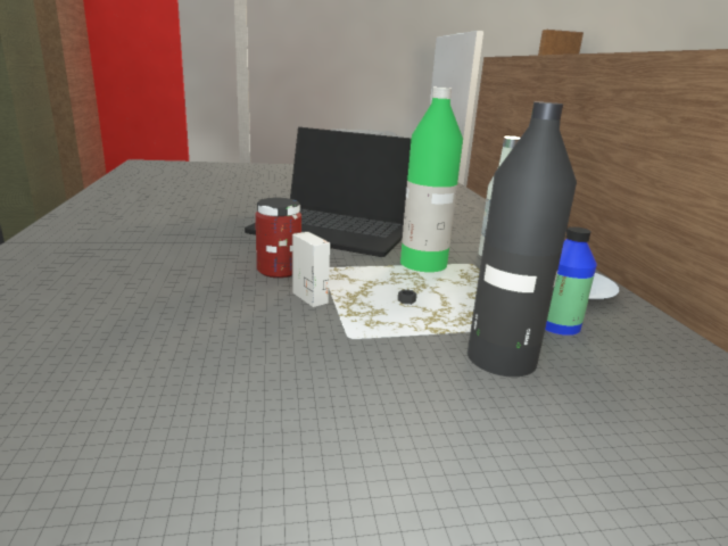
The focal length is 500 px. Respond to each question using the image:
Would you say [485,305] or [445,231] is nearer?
[485,305]

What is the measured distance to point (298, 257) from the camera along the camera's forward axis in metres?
0.758

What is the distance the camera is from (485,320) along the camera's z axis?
0.600 meters

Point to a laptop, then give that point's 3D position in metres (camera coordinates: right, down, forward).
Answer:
(350,189), at (-0.031, -0.196, 1.181)

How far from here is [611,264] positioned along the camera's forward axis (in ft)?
3.739

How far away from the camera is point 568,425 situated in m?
0.527

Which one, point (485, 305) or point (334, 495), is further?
point (485, 305)

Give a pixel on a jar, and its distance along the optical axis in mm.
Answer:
(276, 236), 813 mm

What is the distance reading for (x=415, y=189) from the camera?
0.866 m

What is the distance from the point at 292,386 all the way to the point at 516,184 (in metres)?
0.327

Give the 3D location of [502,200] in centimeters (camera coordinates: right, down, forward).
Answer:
(15.0, -7.9, 54.9)

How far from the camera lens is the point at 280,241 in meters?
0.818

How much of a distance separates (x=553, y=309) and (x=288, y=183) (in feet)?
3.310

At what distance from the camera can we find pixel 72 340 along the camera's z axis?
627 mm

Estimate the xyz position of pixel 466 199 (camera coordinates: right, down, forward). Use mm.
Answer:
(299, -213, 1466)

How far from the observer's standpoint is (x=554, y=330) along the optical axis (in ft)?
2.348

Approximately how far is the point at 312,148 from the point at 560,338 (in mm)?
744

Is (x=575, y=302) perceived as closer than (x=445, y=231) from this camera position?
Yes

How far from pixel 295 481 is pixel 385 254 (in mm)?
584

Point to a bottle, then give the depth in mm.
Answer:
[522, 248], 548 mm
